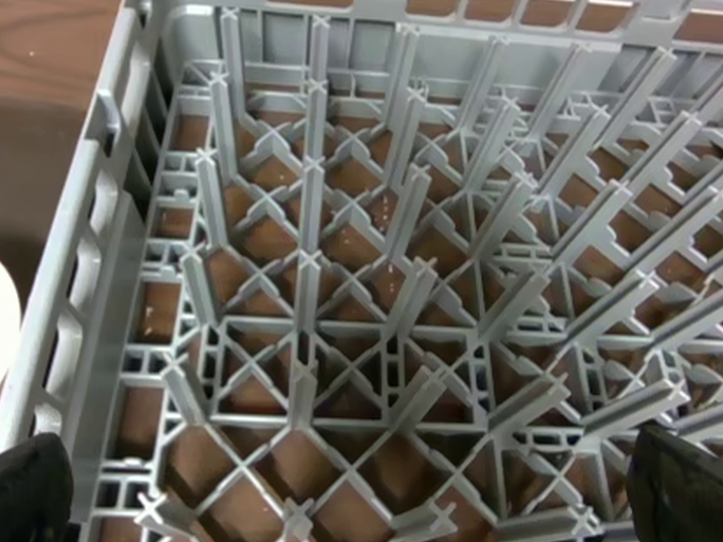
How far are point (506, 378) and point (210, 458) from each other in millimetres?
168

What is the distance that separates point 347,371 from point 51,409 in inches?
5.67

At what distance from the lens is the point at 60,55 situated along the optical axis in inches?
16.34

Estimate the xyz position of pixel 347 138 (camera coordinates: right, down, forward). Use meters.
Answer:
(-0.010, -0.090, 0.387)

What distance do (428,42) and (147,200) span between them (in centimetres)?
21.8

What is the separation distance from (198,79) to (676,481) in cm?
39.0

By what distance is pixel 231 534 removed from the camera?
27.5cm

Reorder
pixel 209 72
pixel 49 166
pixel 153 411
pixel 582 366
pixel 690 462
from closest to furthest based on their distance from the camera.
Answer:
pixel 690 462 → pixel 153 411 → pixel 582 366 → pixel 49 166 → pixel 209 72

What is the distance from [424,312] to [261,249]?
106 millimetres

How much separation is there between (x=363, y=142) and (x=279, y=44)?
95 mm

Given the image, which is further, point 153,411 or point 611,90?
point 611,90

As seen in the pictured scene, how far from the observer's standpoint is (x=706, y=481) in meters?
0.079

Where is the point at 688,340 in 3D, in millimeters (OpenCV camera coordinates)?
(196, 42, 347)

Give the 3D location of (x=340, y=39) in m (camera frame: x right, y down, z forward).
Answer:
(-0.015, -0.164, 0.401)

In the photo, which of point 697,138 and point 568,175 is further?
point 697,138

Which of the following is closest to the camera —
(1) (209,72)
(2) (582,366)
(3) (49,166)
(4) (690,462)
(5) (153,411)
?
(4) (690,462)

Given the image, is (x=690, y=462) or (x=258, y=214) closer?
(x=690, y=462)

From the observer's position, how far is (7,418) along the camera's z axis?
0.645 feet

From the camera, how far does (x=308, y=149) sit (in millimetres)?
378

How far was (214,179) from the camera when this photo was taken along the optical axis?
0.284 meters

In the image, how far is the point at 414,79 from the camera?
419mm

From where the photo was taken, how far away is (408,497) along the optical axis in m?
0.293

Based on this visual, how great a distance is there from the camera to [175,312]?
0.320m
